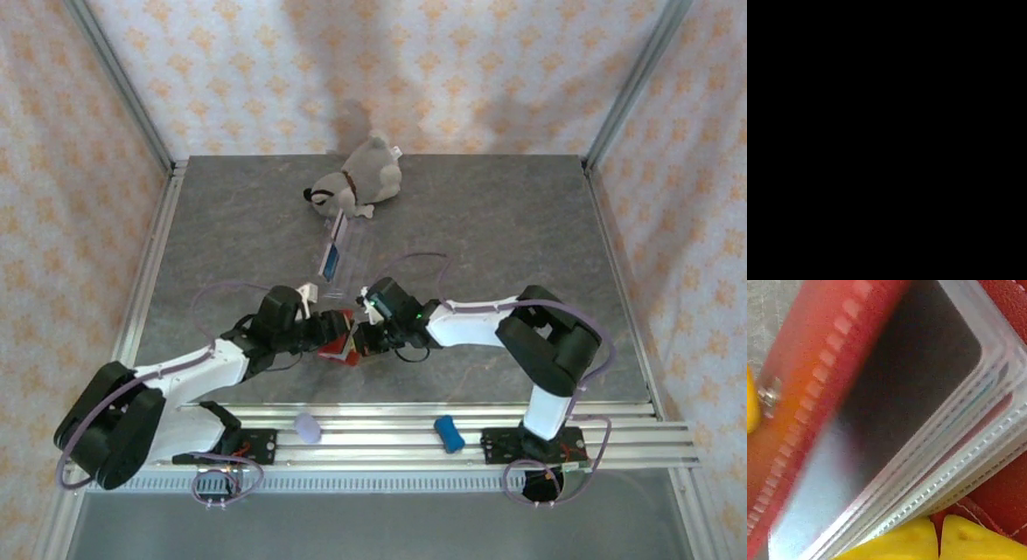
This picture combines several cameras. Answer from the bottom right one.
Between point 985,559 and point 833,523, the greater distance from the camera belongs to point 833,523.
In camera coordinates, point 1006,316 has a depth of 8.0 cm.
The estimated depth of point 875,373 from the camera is 7.8 cm.
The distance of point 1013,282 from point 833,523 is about 7.3 cm.
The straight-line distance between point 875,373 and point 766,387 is 2.8 cm.
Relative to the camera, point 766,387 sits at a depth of 9.0 cm.
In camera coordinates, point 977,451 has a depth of 7.0 cm.
